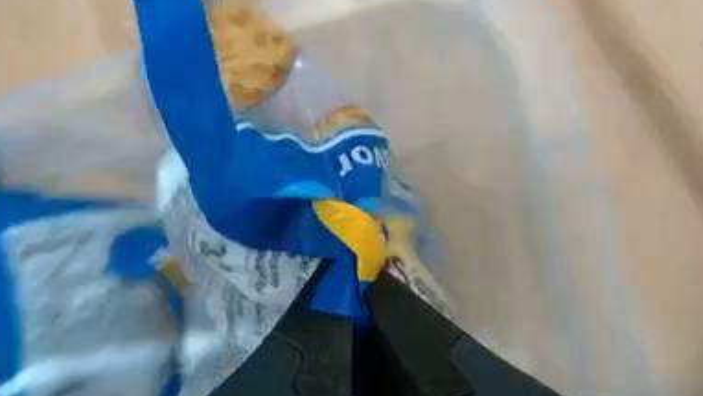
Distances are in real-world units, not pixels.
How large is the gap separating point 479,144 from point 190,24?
18.0cm

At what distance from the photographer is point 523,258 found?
27.3 cm

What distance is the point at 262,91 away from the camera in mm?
125

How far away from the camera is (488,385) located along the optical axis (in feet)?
0.210

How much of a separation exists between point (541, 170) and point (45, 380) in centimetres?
21.4

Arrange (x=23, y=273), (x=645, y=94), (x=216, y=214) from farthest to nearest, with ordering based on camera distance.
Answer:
(x=645, y=94)
(x=23, y=273)
(x=216, y=214)

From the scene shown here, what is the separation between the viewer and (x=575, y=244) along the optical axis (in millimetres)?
267

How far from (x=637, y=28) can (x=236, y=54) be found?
200mm

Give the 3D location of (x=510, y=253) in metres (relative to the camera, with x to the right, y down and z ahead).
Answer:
(0.070, 0.024, 0.274)

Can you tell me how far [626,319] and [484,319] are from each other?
57 millimetres

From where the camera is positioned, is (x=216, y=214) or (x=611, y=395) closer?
(x=216, y=214)

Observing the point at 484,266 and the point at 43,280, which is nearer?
the point at 43,280

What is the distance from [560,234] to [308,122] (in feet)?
0.572

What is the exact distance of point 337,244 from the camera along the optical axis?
10.4 centimetres

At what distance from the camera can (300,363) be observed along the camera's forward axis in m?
0.067

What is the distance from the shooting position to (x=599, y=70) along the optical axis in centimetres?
26.3

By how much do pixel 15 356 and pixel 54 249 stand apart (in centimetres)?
3.8

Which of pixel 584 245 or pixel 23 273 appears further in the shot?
pixel 584 245

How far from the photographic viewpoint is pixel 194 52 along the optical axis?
121mm

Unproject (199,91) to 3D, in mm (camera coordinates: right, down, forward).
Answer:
(-31, -22, 119)

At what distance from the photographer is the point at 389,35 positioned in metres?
0.287

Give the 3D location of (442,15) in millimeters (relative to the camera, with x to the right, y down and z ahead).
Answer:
(42, -85, 280)

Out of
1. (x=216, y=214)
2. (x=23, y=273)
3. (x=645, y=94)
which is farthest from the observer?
(x=645, y=94)
